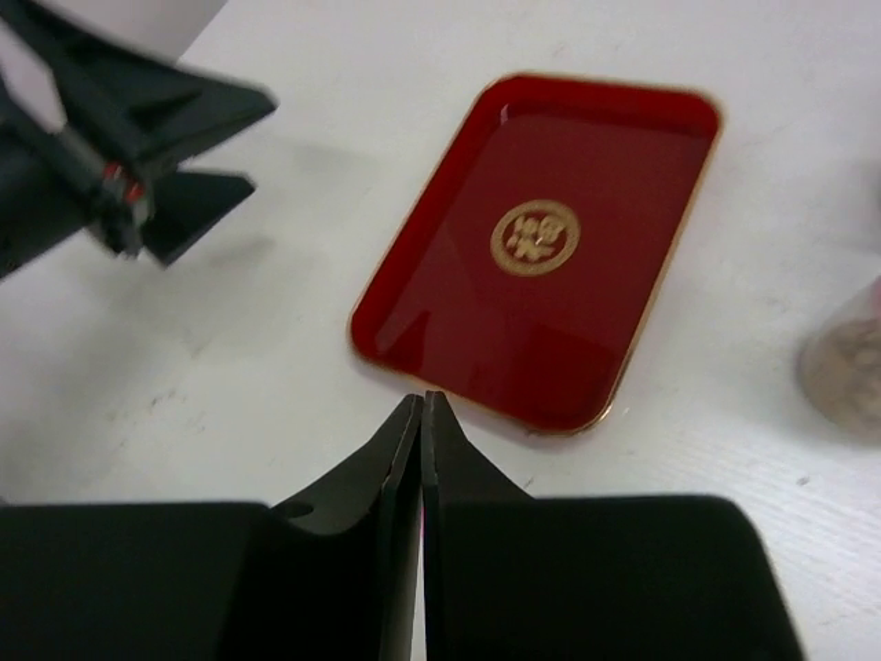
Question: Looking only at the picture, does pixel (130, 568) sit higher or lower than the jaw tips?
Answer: lower

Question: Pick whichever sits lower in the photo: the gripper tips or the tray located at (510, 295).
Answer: the gripper tips

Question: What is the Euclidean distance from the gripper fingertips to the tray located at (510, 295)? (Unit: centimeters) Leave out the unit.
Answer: 19.7

